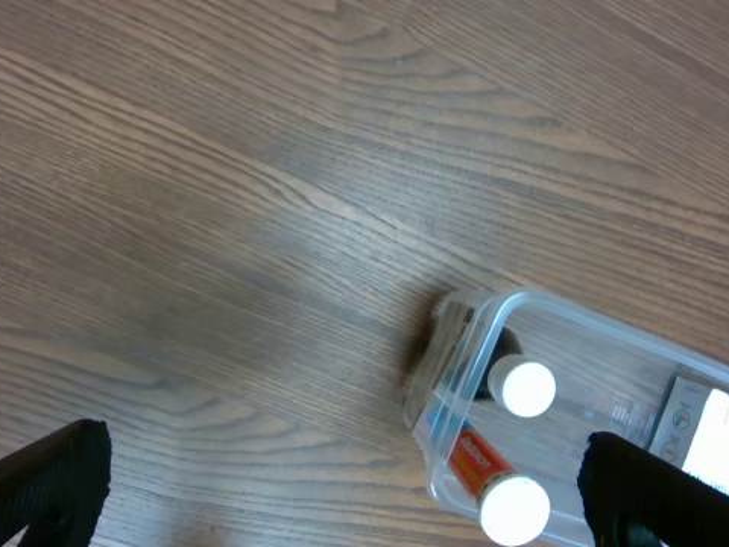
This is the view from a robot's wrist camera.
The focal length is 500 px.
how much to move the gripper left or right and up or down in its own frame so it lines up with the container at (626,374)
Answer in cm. right by 22.8 centimeters, then down by 17.4 centimeters
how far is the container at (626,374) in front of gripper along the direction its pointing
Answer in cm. 25.0 centimeters
